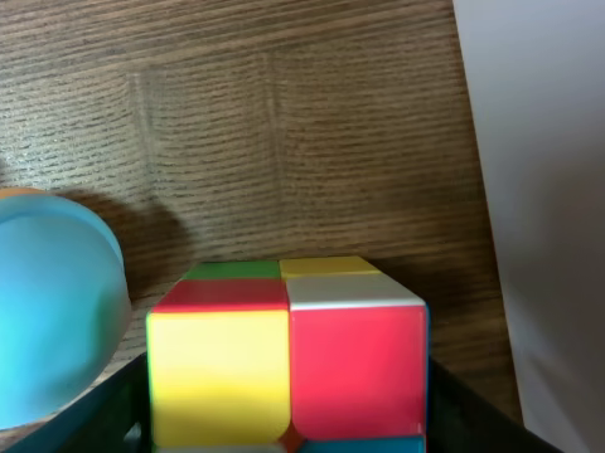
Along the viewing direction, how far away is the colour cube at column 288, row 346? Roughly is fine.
I'd estimate 7 centimetres.

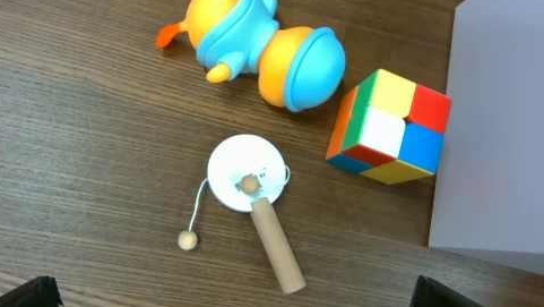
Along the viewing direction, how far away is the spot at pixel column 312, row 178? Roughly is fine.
I'd estimate 25 centimetres.

